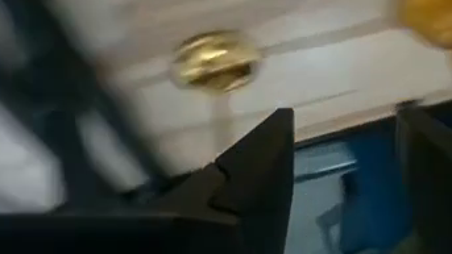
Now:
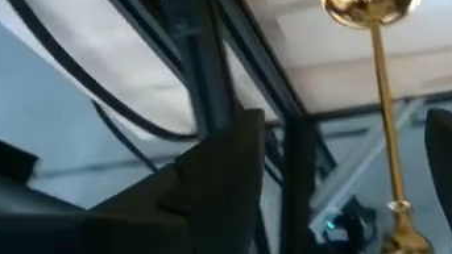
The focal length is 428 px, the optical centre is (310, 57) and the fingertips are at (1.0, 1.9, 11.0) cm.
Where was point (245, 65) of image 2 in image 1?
[107, 135]
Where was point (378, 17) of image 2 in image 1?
[227, 85]
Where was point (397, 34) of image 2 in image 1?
[242, 98]
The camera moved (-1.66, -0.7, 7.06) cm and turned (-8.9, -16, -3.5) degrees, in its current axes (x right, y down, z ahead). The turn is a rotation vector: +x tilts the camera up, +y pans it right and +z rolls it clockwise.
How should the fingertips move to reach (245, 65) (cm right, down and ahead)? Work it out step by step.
Same point in image 1: (107, 135)
Lens distortion: small
With the camera's turn undone = (107, 135) rotated by (8.9, 16, 3.5) degrees = (239, 56)
Disparity in y = 56 - 65 = -9 px, too small to triangulate
Estimated depth ≈ 34.0 cm
Right of the camera = (x - centre x) * depth / focal length = (245 - 310) * 34.0 / 428 = -5.2 cm
Down from the camera = (y - centre y) * depth / focal length = (65 - 57) * 34.0 / 428 = 0.6 cm
Offset = (right, down, depth) - fingertips = (-5.2, 0.6, 34.0) - (1.0, 1.9, 11.0) = (-6.2, -1.3, 23.0) cm
Between the fingers? no
